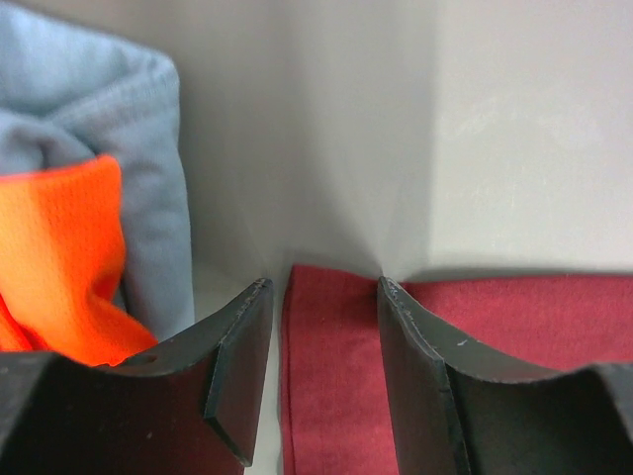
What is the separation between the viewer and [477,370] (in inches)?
2.53

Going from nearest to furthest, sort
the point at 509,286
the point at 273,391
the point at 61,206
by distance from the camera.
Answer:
1. the point at 61,206
2. the point at 509,286
3. the point at 273,391

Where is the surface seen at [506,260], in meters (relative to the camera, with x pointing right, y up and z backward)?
(0.070, -0.009, -0.146)

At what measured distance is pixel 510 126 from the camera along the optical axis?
12.8cm

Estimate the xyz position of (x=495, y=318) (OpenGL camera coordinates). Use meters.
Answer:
(0.070, -0.032, -0.154)

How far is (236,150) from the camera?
13.2 cm

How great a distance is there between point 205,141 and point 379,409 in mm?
133

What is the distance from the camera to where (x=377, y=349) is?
0.16 meters

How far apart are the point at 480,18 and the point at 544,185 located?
60mm

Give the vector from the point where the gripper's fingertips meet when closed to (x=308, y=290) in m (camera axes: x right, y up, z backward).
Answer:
(-0.006, -0.001, -0.001)

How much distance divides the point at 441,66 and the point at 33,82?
0.13 m

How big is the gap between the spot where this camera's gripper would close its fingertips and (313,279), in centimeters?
0.5

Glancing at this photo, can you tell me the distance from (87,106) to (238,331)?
0.07m

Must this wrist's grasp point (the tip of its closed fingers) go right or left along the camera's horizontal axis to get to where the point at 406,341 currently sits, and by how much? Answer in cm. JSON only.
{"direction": "right", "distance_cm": 2.0}

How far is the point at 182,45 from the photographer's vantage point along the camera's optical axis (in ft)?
0.39

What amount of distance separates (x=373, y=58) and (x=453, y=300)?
0.306ft

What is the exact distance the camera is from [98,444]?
4.4 centimetres

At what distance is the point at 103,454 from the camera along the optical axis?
0.04 m

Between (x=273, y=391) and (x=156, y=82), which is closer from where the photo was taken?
(x=156, y=82)

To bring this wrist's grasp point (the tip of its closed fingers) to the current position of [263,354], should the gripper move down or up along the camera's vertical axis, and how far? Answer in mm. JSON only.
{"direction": "down", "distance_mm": 19}

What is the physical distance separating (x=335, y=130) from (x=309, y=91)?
0.01 metres

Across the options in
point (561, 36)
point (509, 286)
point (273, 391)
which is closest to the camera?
point (561, 36)

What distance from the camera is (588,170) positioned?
0.13m

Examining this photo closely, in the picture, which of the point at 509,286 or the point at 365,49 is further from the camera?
the point at 509,286

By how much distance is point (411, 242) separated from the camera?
144 millimetres

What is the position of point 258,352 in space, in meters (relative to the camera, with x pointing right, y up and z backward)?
(-0.019, -0.035, -0.119)

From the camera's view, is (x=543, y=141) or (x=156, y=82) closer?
(x=156, y=82)
